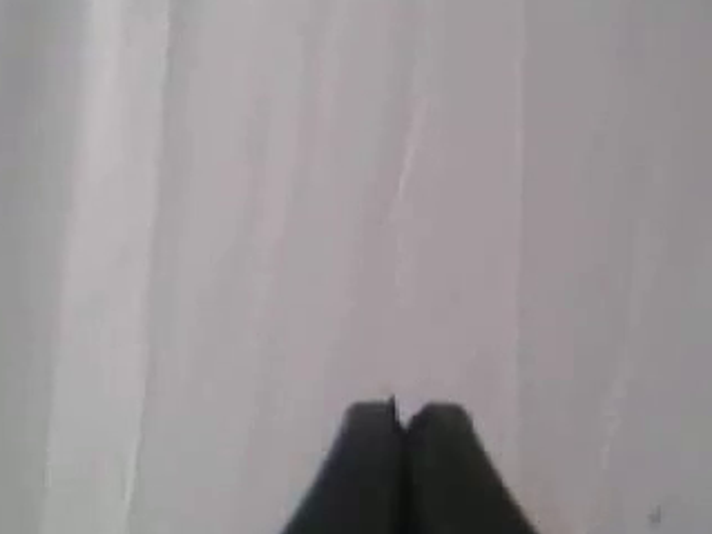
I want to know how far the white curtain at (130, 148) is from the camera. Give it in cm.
The white curtain at (130, 148) is at a depth of 78.0 cm.
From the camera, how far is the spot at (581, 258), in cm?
The depth of the spot at (581, 258) is 74.2 cm.
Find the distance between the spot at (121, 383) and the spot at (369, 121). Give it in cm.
The actual distance between the spot at (121, 383) and the spot at (369, 121) is close to 24.9 cm.
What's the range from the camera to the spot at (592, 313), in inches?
The camera is separated from the spot at (592, 313) by 29.2 in.
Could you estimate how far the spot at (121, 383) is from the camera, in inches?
Along the camera's viewing axis, the spot at (121, 383) is 30.5 in out.
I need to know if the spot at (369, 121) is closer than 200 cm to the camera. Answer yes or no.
Yes.
